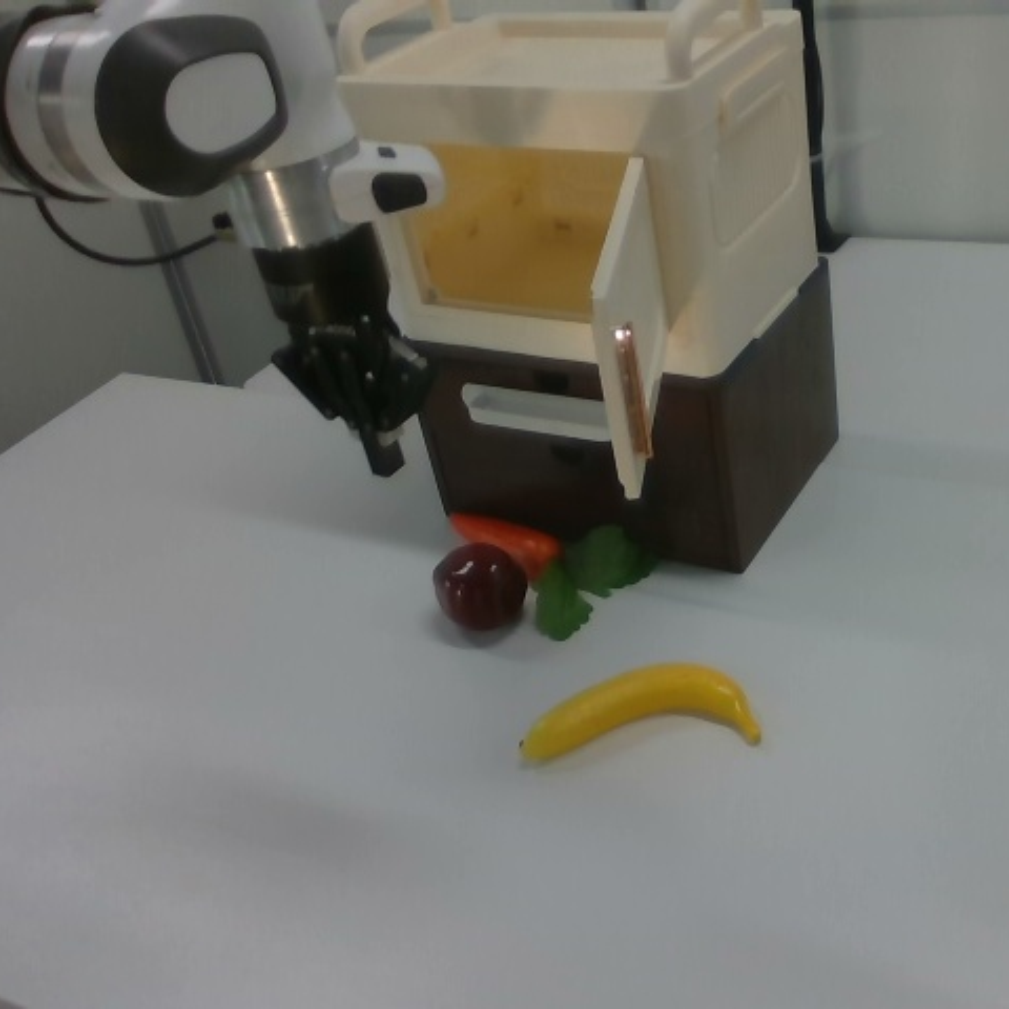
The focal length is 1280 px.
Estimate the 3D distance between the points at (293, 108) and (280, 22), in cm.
4.6
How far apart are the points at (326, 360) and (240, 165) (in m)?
0.167
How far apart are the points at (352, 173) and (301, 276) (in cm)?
7.1
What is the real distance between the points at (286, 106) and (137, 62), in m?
0.099
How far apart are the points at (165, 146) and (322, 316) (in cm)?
16.4
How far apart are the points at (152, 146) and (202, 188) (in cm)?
4.1
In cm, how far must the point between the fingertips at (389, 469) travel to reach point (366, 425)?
4.6
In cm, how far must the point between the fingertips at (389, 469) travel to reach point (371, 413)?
5.7
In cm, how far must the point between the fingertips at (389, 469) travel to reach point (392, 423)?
5.8
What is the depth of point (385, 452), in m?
0.877
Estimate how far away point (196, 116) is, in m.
0.655
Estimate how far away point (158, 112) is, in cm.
64.0
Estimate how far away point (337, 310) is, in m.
0.793
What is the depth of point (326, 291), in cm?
78.5
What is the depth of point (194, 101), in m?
0.652
